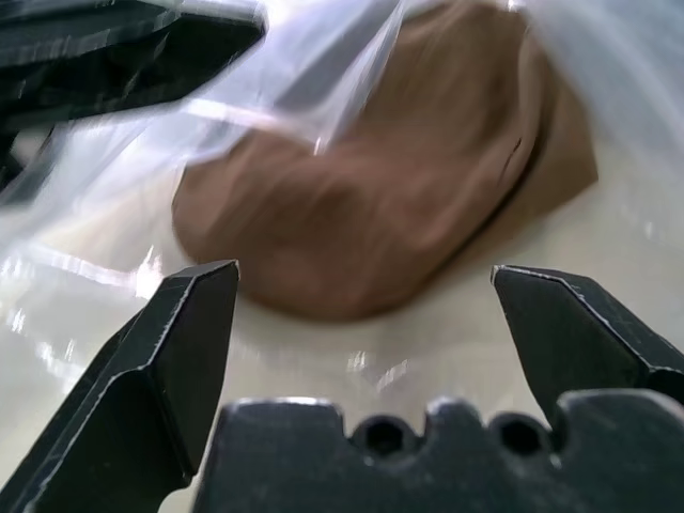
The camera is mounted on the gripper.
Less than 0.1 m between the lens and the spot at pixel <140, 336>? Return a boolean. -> true
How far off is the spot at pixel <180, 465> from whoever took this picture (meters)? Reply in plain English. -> Depth: 0.066 m.
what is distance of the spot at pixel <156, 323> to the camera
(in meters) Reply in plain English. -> That's 0.066 m.
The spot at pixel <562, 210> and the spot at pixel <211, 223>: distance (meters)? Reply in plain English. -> I'd say 0.152 m.
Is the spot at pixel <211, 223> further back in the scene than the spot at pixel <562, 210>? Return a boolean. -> true
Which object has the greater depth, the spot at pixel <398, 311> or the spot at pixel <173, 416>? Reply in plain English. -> The more distant is the spot at pixel <398, 311>.
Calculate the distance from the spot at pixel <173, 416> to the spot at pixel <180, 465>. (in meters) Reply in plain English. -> 0.010 m
